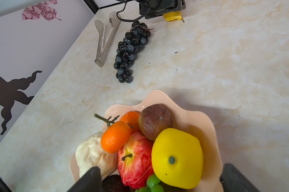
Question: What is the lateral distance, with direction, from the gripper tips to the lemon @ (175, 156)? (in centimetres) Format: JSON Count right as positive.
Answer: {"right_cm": 1.8}

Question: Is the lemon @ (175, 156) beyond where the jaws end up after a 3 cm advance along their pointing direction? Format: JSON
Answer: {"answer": true}

